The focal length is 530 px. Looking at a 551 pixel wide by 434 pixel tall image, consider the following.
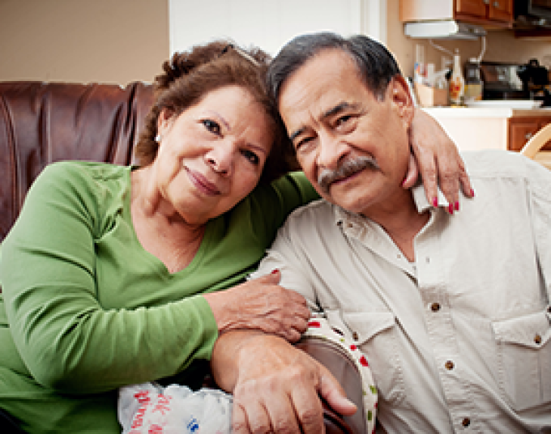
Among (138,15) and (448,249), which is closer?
(448,249)

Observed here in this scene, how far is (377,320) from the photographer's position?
1265 millimetres

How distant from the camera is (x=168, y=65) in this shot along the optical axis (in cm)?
152

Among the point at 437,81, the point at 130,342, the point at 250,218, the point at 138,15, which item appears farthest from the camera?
the point at 437,81

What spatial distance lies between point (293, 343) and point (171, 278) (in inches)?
13.7

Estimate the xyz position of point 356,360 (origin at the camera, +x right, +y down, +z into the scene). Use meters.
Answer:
(0.18, 0.31, 1.15)

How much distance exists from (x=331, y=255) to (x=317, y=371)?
0.40m

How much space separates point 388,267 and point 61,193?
79cm

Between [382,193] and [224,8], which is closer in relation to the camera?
[382,193]

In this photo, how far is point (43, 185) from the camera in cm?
122

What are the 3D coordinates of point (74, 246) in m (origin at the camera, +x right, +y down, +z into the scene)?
(-0.43, 0.06, 1.14)

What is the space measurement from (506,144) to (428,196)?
109 inches

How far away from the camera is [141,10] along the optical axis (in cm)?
367

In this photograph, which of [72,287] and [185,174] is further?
[185,174]

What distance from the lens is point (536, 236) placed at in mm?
1229

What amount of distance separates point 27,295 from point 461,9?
3768 millimetres

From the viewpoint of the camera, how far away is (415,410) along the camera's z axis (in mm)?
1227

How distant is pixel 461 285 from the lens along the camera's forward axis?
1224 millimetres

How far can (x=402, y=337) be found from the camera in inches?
49.3

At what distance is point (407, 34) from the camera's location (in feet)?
13.3

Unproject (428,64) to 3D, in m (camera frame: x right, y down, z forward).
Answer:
(1.24, -1.24, 4.28)

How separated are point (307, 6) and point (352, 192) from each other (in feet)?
9.27

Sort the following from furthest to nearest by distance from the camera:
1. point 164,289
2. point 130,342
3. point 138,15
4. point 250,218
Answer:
point 138,15
point 250,218
point 164,289
point 130,342
